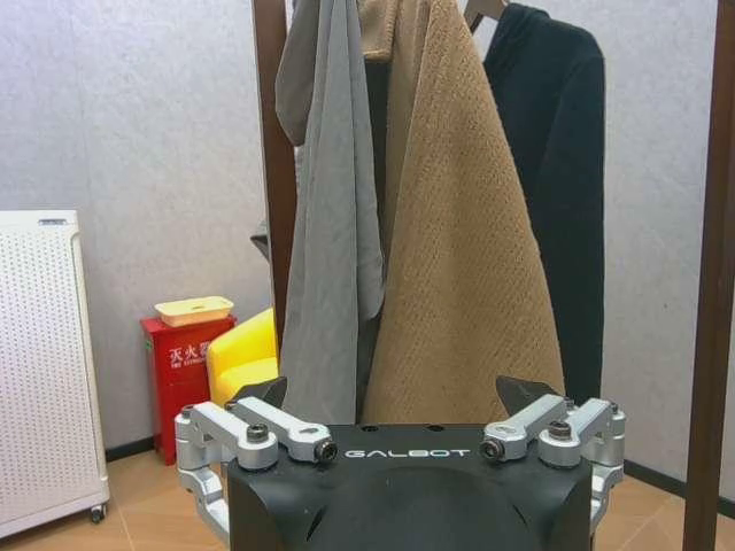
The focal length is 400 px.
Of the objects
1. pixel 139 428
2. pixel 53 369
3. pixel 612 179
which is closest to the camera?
pixel 53 369

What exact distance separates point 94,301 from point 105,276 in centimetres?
8.9

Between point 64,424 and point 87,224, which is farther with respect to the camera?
point 87,224

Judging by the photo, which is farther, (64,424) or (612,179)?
(612,179)

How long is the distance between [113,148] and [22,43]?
339 millimetres

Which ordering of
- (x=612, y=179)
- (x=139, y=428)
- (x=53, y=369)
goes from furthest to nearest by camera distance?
(x=139, y=428)
(x=612, y=179)
(x=53, y=369)

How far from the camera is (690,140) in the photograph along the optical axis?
3.529ft

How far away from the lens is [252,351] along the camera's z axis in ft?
4.10

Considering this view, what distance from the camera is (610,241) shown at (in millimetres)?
1241

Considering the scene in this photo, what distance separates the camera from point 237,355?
4.046ft

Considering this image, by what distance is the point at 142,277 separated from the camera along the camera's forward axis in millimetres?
1403

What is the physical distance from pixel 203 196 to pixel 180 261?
0.26 metres

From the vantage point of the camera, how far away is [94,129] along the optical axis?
1.27 meters

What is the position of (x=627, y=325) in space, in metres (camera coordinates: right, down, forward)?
(0.838, 0.154, 1.235)

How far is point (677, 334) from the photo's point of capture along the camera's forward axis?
1.15 m

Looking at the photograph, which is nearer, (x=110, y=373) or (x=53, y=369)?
(x=53, y=369)

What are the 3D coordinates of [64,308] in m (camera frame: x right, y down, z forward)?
(-0.750, 0.084, 1.021)

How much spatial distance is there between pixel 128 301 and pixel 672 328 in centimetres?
172.2

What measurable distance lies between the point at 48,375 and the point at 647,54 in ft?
6.02

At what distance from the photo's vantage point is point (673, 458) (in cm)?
119.6

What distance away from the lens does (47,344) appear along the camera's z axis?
3.313ft

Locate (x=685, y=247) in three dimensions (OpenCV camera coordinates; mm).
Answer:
(915, -79, 1111)

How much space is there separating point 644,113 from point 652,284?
1.626 ft
